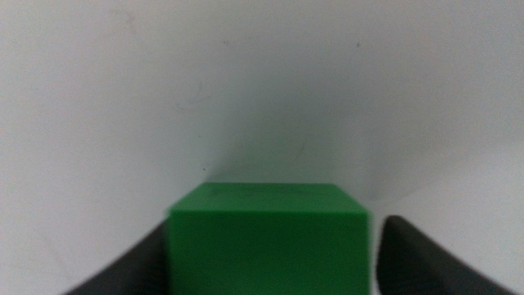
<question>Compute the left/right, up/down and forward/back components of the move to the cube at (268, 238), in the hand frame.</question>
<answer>0.4 cm to the left, then 2.3 cm up, then 2.9 cm back</answer>
